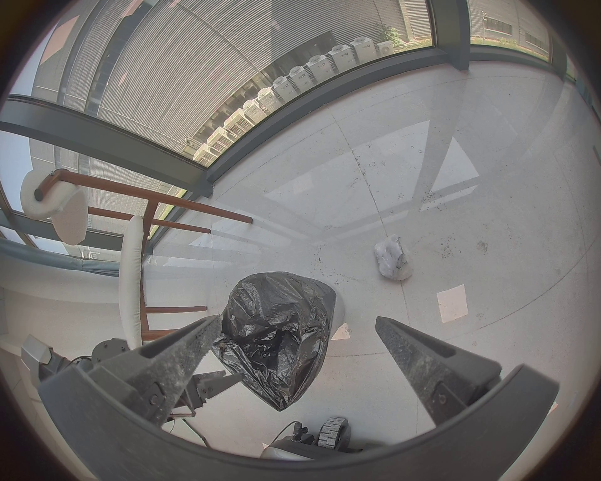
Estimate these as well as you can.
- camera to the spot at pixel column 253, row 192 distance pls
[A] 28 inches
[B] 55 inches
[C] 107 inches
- A
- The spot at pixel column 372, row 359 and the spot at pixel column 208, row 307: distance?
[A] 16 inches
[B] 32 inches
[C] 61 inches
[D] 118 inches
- B
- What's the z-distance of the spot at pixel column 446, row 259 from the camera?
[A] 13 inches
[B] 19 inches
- A
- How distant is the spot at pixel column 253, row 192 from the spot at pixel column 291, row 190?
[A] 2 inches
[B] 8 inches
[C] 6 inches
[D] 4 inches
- B
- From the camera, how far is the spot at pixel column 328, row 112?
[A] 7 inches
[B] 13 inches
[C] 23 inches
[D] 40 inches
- C
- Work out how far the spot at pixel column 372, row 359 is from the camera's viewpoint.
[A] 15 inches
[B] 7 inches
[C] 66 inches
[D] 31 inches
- A
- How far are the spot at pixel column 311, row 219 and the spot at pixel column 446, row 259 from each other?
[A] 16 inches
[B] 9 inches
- A
